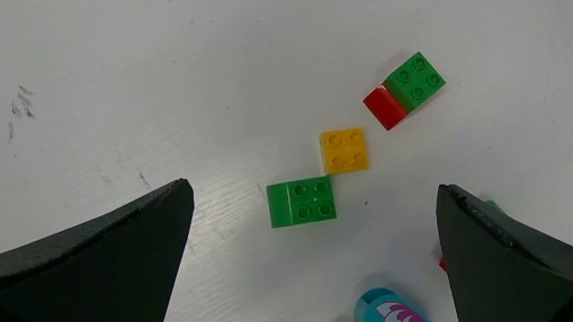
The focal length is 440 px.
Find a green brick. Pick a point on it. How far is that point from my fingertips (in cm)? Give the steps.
Where the fingertips would meet: pixel (312, 191), depth ≈ 14.9 cm
Green brick: pixel (301, 202), depth ≈ 31.6 cm
Ahead = object depth − fingertip depth = 31.6 − 14.9 = 16.7 cm
Right of the fingertips ≈ -1.5 cm
Down from the fingertips ≈ 2.7 cm
Straight-line distance = √(ahead² + right² + down²) = √(16.7² + (-1.5)² + 2.7²) = 17.0 cm
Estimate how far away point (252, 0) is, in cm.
35.8
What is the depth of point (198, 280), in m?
0.317
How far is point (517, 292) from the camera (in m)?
0.085
